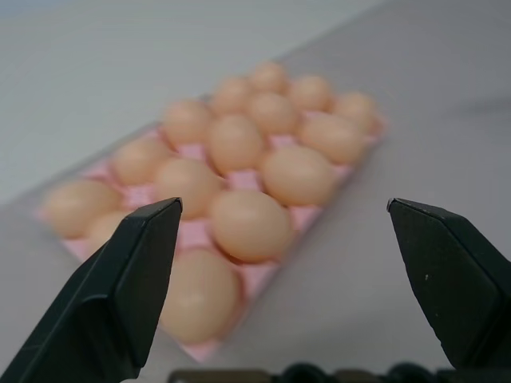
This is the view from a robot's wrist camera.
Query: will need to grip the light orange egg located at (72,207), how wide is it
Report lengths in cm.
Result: Edge to edge, the light orange egg located at (72,207) spans 3.6cm.
